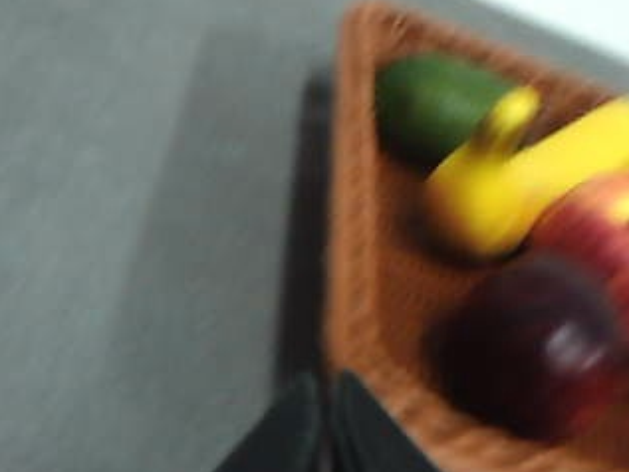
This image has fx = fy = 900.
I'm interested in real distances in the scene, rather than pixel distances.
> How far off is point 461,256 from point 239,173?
4.3 inches
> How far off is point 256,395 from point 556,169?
7.2 inches
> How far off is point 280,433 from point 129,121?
12.6 inches
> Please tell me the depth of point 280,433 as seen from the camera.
4.1 inches
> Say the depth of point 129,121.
15.9 inches
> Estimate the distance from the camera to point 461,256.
16.2 inches
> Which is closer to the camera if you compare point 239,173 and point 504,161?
Point 504,161
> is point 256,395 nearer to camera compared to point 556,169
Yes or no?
Yes
